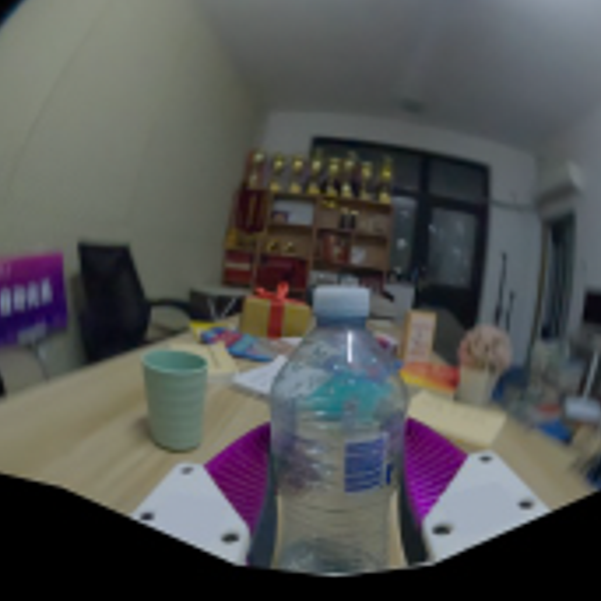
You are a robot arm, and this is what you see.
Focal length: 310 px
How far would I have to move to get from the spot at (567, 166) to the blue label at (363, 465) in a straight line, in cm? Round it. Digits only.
357

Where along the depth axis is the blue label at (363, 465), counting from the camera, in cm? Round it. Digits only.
10

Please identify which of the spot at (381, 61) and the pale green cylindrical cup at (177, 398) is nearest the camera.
pale green cylindrical cup at (177, 398)

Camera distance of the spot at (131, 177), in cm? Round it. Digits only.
175

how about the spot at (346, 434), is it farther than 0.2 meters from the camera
no

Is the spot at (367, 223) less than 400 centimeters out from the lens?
yes

